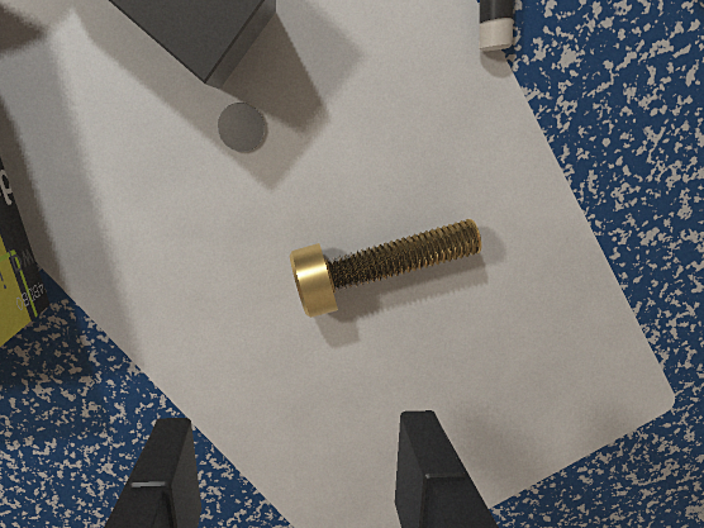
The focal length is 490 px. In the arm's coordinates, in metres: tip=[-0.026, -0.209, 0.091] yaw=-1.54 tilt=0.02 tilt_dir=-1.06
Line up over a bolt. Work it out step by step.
Bolt: at (377, 262)
Spot straight below the gripper: (288, 282)
Gap right in the image ≈ 0.038 m
Gap up in the image ≈ 0.015 m
Image right, in the arm's axes = (cos(yaw), sin(yaw)) = (cos(-1.54), sin(-1.54)) = (0.031, -1.000)
Image up, in the arm's axes = (-sin(yaw), cos(yaw)) = (1.000, 0.031)
Move = gap right × image right + gap up × image up = 0.038 × (0.031, -1.000) + 0.015 × (1.000, 0.031) = (0.016, -0.038) m
Goal = tip + move = (-0.026, -0.209) + (0.016, -0.038) = (-0.010, -0.247) m
Distance to move = √(0.016² + (-0.038)²) = 0.041 m
Already lined up (within 0.02 m)? 0.041 ≥ 0.02, so no
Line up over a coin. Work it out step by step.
Coin: at (241, 127)
Spot straight below the gripper: (288, 282)
Gap right in the image ≈ -0.017 m
Gap up in the image ≈ 0.070 m
Image right, in the arm's axes = (cos(yaw), sin(yaw)) = (cos(-1.54), sin(-1.54)) = (0.031, -1.000)
Image up, in the arm's axes = (-sin(yaw), cos(yaw)) = (1.000, 0.031)
Move = gap right × image right + gap up × image up = -0.017 × (0.031, -1.000) + 0.070 × (1.000, 0.031) = (0.069, 0.019) m
Goal = tip + move = (-0.026, -0.209) + (0.069, 0.019) = (0.043, -0.190) m
Distance to move = √(0.069² + 0.019²) = 0.072 m
Already lined up (within 0.02 m)? 0.072 ≥ 0.02, so no
